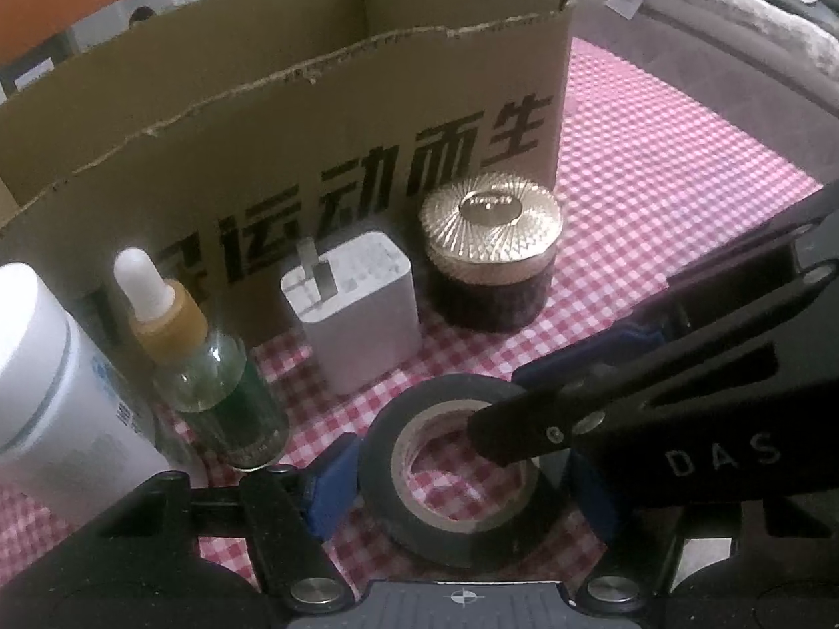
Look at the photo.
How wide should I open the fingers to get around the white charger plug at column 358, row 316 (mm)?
41 mm
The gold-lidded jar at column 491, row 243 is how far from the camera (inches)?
7.0 in
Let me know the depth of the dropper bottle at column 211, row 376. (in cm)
13.1 cm
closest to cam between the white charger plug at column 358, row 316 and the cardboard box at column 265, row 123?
the cardboard box
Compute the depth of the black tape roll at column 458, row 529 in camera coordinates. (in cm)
13.6 cm
